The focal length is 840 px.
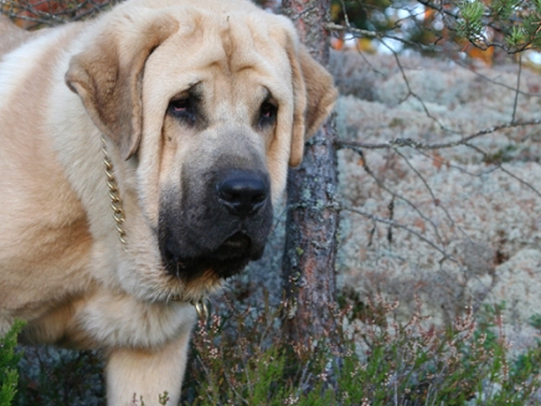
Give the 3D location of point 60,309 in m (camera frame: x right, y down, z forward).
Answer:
(-0.92, 0.47, 3.65)

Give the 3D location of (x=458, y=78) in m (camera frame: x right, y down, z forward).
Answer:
(2.72, -1.80, 12.23)

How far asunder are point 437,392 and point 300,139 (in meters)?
1.32

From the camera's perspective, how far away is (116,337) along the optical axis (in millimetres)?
3702

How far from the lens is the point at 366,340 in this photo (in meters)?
4.32

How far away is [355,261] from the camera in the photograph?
21.1 feet

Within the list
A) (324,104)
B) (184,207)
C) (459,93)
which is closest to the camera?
(184,207)

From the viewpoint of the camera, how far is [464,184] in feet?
25.6

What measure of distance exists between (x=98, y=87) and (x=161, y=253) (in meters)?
0.70

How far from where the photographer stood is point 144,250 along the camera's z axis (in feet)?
11.2

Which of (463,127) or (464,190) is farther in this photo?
(463,127)

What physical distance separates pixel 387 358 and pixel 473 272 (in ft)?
8.11

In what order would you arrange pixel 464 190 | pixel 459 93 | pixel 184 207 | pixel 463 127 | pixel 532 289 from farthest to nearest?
pixel 459 93 > pixel 463 127 > pixel 464 190 > pixel 532 289 > pixel 184 207

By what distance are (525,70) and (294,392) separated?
1109 cm

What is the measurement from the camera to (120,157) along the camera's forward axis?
3.26m

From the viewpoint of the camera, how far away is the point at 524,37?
3462 mm

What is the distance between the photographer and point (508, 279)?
20.7ft

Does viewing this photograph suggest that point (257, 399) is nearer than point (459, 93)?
Yes

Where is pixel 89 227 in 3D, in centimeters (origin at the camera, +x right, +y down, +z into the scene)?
(-76, 10, 349)

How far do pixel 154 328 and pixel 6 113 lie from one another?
1.15 m

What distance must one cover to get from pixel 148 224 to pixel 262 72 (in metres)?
0.75

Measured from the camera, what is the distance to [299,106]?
3559 mm
